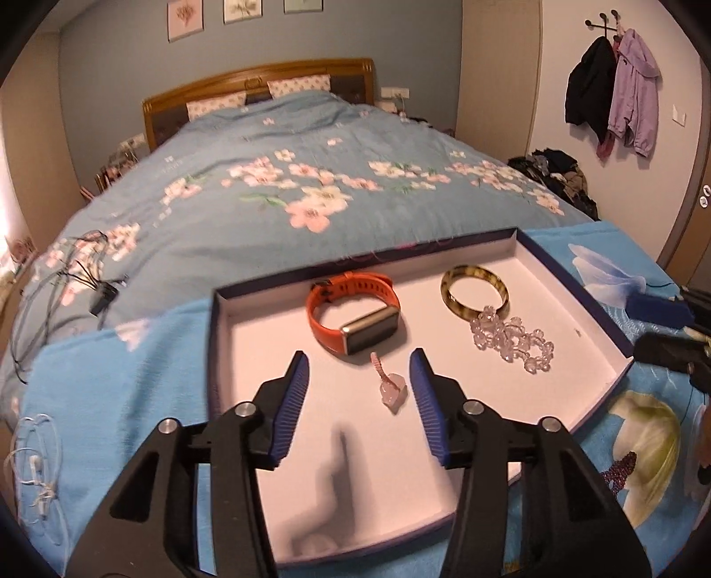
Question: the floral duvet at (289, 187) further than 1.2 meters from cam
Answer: No.

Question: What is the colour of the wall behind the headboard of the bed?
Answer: The wall behind the headboard is a greyish blue.

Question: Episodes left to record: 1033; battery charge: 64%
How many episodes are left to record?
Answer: 1033 episodes

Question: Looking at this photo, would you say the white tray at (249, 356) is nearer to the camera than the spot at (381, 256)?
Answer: Yes.

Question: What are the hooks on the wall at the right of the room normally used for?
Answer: They are normally used for hanging up clothing such as coats and jackets.

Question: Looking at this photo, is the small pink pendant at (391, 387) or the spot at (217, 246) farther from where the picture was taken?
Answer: spot at (217, 246)

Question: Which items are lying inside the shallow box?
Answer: The box holds a wristband with a rectangular display, a patterned ring-shaped bangle, a clear beaded bracelet and a small pink pendant on a cord.

